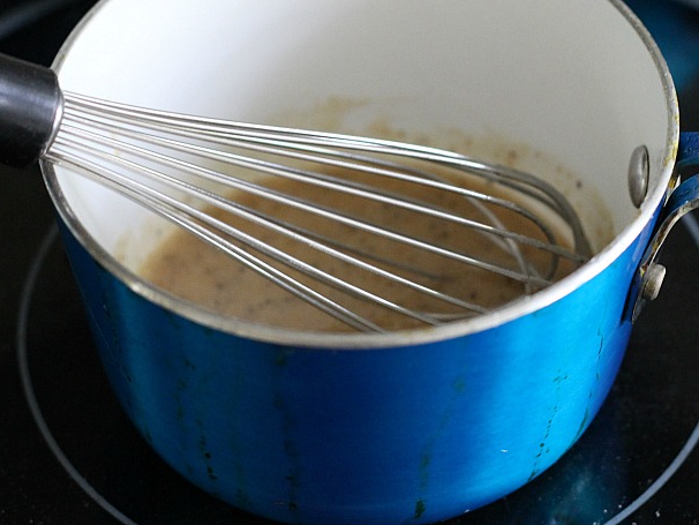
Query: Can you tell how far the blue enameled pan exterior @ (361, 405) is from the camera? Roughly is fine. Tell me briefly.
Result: Around 16 inches.
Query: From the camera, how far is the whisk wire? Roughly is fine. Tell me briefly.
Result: Approximately 19 inches.
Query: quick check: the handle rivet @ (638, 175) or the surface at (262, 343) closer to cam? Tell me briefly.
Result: Going with the surface at (262, 343).
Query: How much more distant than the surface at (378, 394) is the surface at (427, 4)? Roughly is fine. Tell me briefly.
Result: Close to 5 inches.
